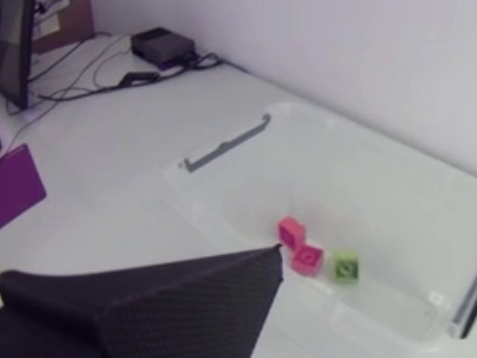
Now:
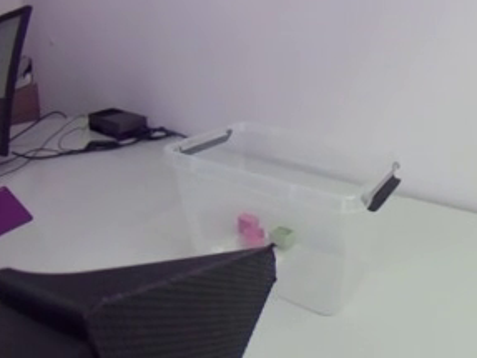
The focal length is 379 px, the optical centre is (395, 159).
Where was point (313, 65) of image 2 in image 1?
[398, 4]
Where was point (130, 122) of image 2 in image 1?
[173, 49]
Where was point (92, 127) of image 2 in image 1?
[135, 51]
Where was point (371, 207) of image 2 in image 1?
[461, 333]
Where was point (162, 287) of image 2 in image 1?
on the gripper
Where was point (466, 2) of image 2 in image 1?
out of view
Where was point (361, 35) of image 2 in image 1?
out of view
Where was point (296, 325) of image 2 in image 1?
out of view
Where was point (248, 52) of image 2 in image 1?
out of view
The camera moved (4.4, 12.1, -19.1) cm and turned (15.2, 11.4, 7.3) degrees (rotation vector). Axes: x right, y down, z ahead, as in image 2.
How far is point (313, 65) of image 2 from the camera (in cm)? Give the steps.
Match in image 1: (398, 4)
Lens distortion: too large to triangulate
Depth: about 79.2 cm
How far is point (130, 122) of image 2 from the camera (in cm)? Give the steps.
Match in image 1: (173, 49)
Lens distortion: too large to triangulate
Depth: about 94.2 cm
